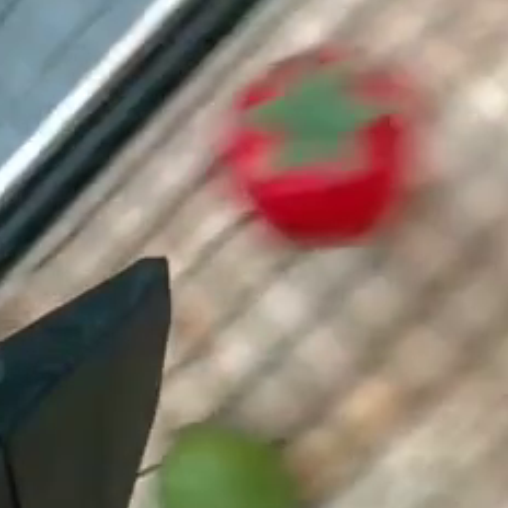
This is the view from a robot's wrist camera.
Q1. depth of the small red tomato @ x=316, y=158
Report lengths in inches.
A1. Approx. 8.6in.

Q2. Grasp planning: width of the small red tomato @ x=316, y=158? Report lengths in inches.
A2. Approx. 2.3in.

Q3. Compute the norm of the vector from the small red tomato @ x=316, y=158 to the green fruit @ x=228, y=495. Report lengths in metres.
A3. Approx. 0.115m.

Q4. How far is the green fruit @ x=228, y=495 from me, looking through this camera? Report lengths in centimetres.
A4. Approx. 23.1cm.

